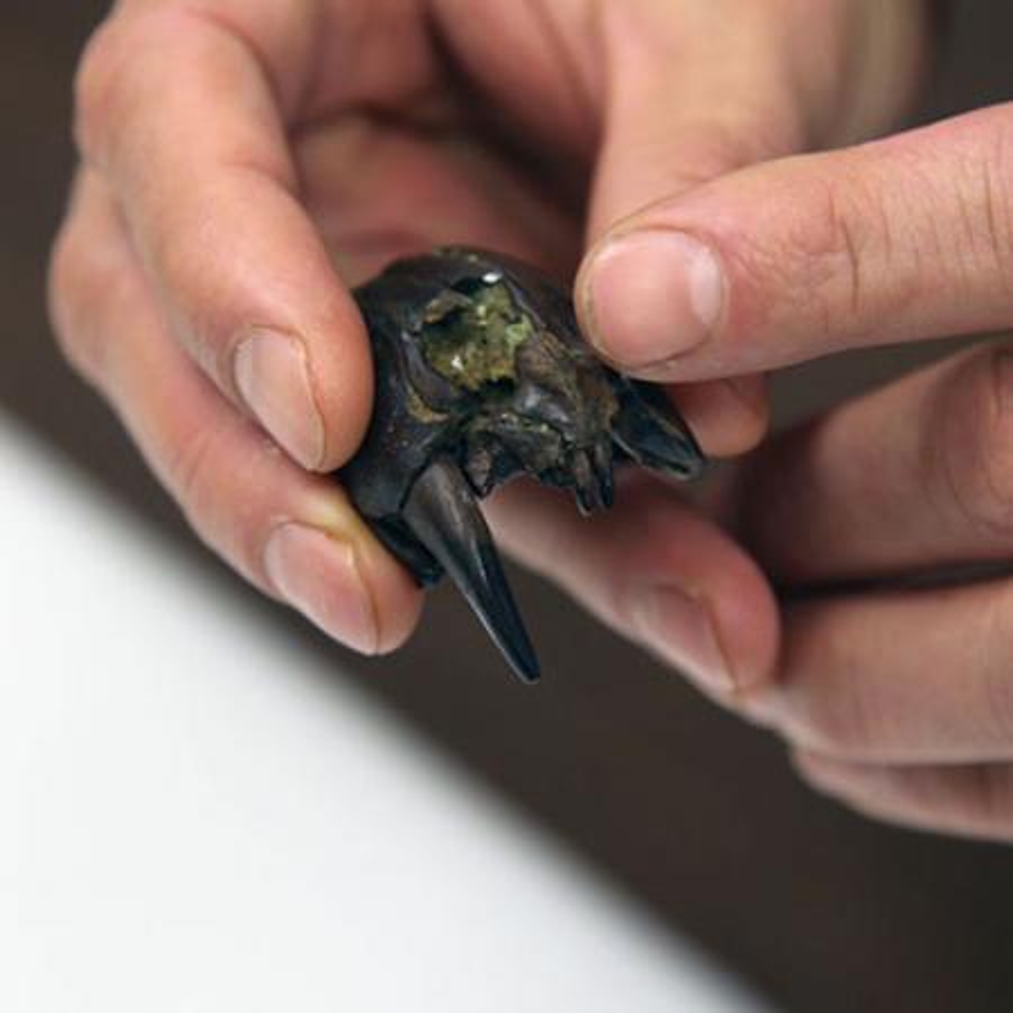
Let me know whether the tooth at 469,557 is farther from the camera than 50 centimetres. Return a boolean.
false
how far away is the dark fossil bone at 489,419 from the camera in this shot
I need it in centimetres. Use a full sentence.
The camera is separated from the dark fossil bone at 489,419 by 25 centimetres.
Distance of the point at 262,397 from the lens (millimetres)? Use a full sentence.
From the lens, the point at 262,397 is about 260 millimetres away.
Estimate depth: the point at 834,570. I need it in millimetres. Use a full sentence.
The depth of the point at 834,570 is 305 millimetres.
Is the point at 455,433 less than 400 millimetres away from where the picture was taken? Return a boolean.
true
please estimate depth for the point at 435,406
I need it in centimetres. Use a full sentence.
The estimated depth of the point at 435,406 from the camera is 25 centimetres.
